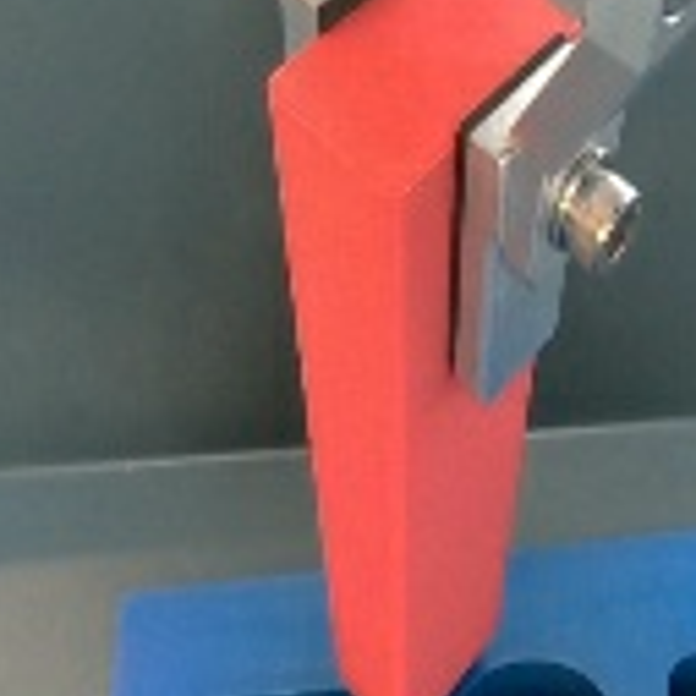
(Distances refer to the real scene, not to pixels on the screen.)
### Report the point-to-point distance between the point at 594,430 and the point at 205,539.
16.2 centimetres.

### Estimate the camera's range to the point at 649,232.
31.8 centimetres.

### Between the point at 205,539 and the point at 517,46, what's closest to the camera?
The point at 517,46.

